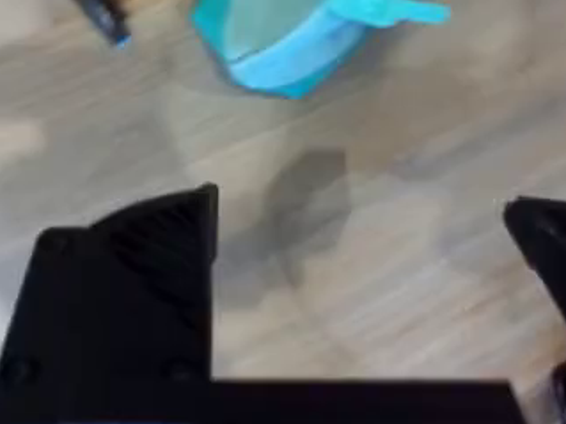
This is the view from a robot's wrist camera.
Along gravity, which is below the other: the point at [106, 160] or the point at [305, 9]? The point at [106, 160].
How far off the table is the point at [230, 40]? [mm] 34 mm.
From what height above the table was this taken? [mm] 333 mm.
